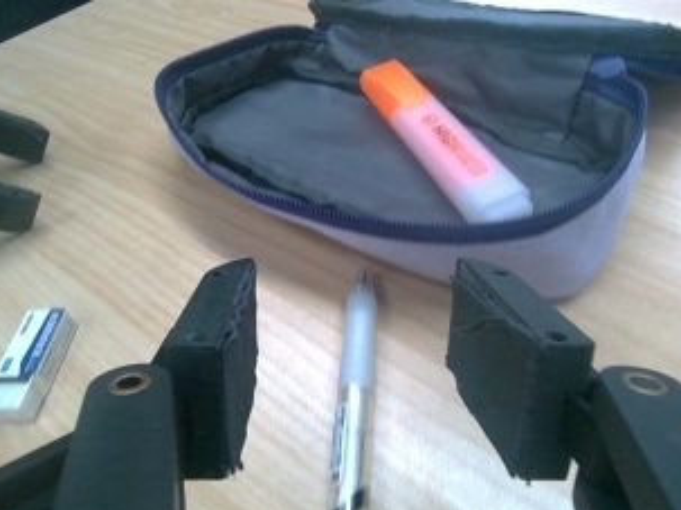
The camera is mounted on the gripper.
Q1. Hit the white eraser sideways toward the nearest side edge of the frame. Which way is that, right or left?
A: left
B: right
A1. A: left

Q2. To centre the white eraser in the next shot, should the wrist yaw left or right?
A: left
B: right
A2. A: left

